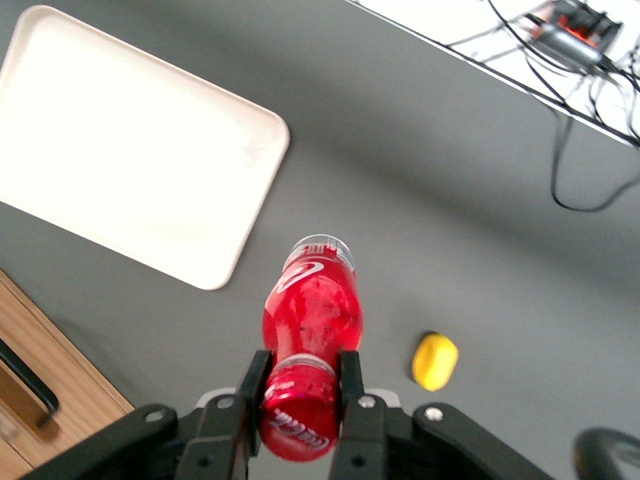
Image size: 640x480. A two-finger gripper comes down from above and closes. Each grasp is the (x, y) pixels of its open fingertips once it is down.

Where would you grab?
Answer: [[408, 347], [459, 362]]

